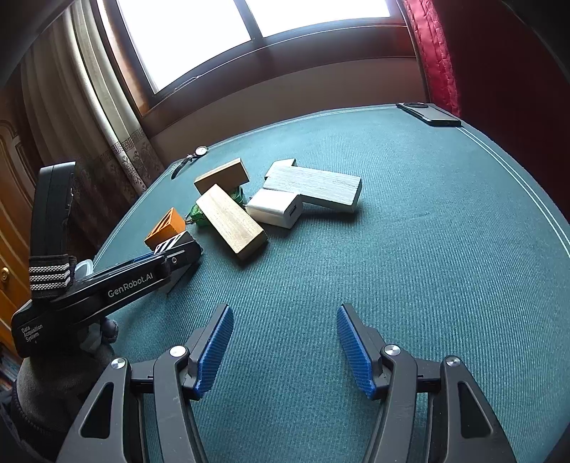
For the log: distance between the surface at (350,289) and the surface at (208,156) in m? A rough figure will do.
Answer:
about 0.48 metres
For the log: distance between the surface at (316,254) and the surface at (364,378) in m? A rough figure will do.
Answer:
about 0.11 metres
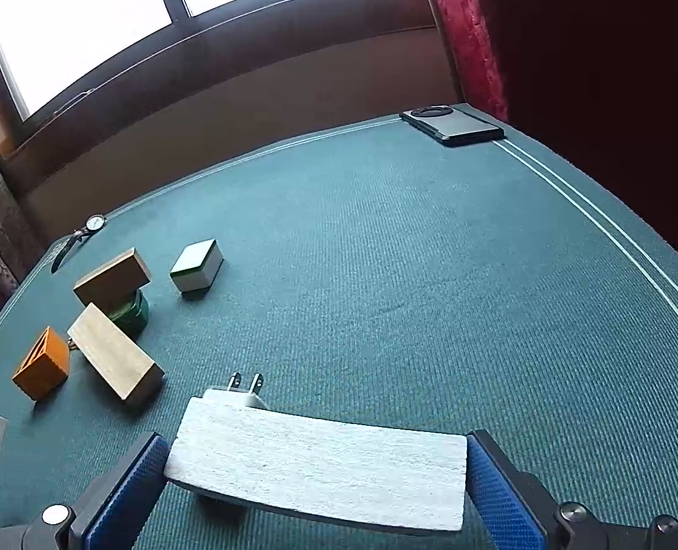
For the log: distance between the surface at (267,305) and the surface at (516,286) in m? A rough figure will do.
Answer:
about 0.15 metres
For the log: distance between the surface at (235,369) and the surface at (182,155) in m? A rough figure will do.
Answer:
about 0.64 metres
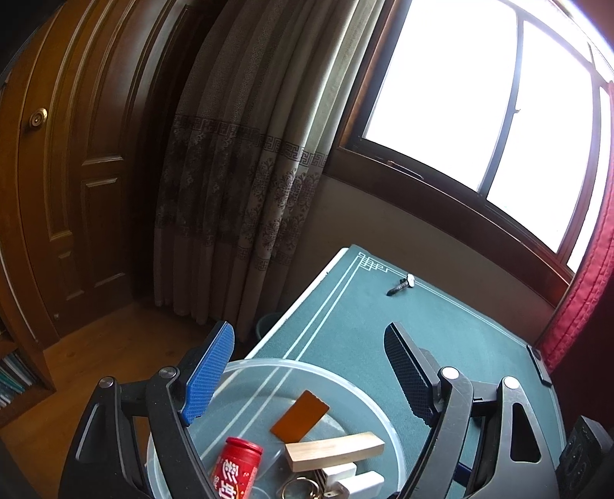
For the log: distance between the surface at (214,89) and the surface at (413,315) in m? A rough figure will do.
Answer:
about 0.85 metres
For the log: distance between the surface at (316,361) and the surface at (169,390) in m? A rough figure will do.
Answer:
about 0.24 metres
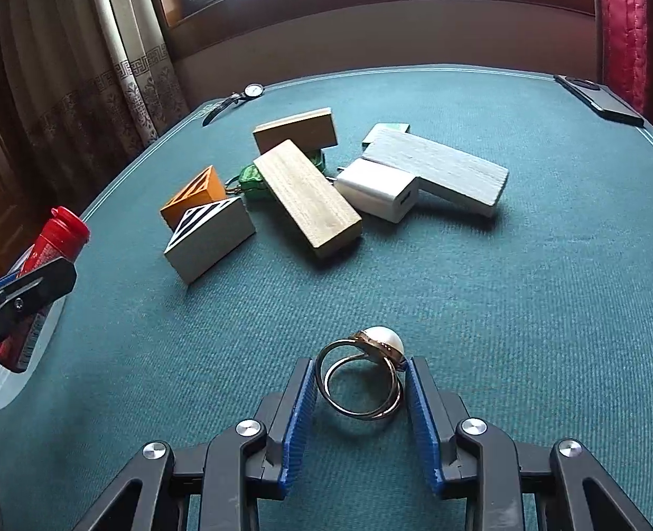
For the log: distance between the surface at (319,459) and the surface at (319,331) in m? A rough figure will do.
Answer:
about 0.06 metres
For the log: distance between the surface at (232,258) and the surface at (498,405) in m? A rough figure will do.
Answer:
about 0.17 metres
